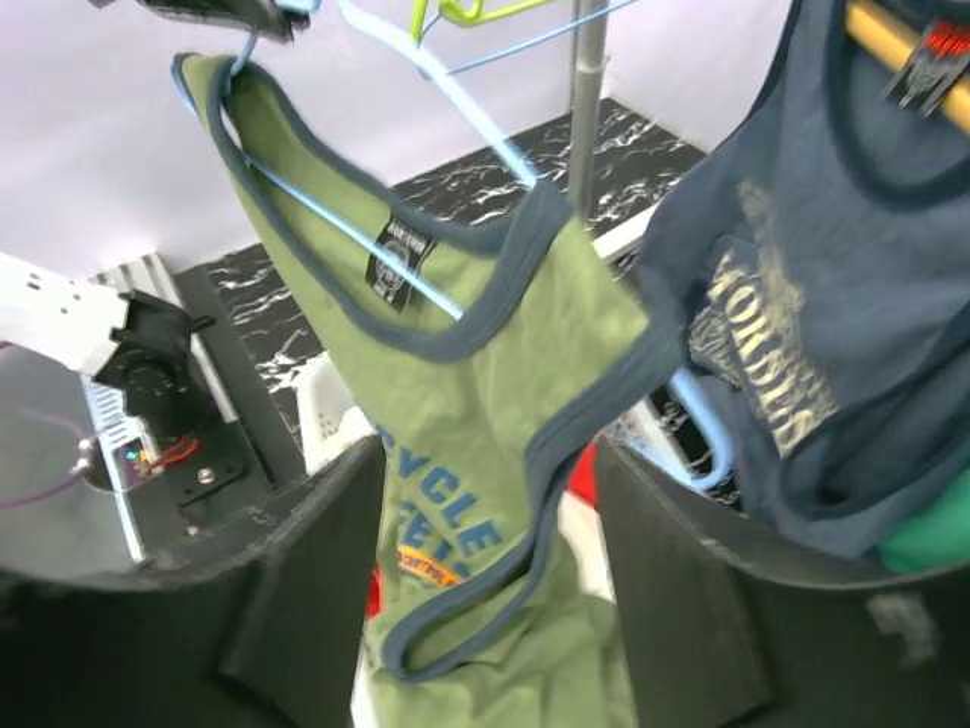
Pretend the robot grabs the green garment located at (x=487, y=402) and brings it to the navy garment located at (x=810, y=249). Does the gripper carry it left or right in the frame?
1: right
2: left
1

Judging by the image, which way, down or up, should the navy garment located at (x=810, y=249) go to reach the green garment located at (x=487, y=402)?
1: down
2: up
1

depth check: moving the green garment located at (x=487, y=402) to the navy garment located at (x=810, y=249), does it go closer to the camera or farther from it?
1: closer
2: farther
2

